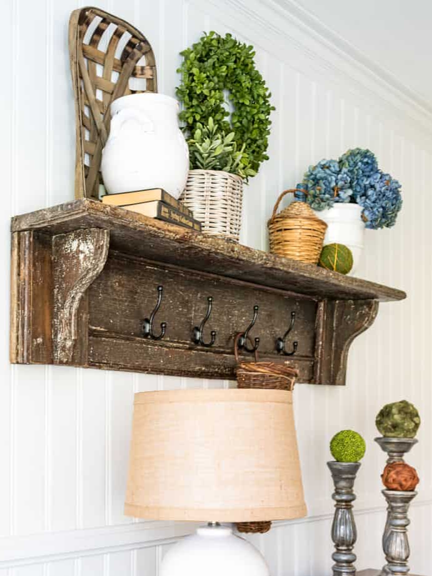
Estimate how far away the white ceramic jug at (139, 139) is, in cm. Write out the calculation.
Opposite edges: (144, 93), (144, 190)
Actual size: about 20.3 cm
Apparent size = 190 - 93 = 97 px
Focal length: about 820 px
Distance from the camera = focal length * actual size / apparent size = 820 * 20.3 / 97 = 171.6 cm
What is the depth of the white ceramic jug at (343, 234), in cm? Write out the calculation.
Opposite edges: (335, 203), (351, 273)
Actual size: about 20.6 cm
Apparent size = sqrt((351 - 335)^2 + (273 - 203)^2) = 72 px
Distance from the camera = focal length * actual size / apparent size = 820 * 20.6 / 72 = 234.6 cm
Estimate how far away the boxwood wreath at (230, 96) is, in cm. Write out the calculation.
Opposite edges: (231, 34), (231, 172)
Actual size: about 34.3 cm
Apparent size = 172 - 34 = 138 px
Distance from the camera = focal length * actual size / apparent size = 820 * 34.3 / 138 = 203.8 cm
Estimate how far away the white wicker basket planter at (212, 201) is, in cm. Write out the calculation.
Opposite edges: (212, 170), (212, 235)
Actual size: about 15.0 cm
Apparent size = 235 - 170 = 65 px
Distance from the camera = focal length * actual size / apparent size = 820 * 15.0 / 65 = 189.2 cm
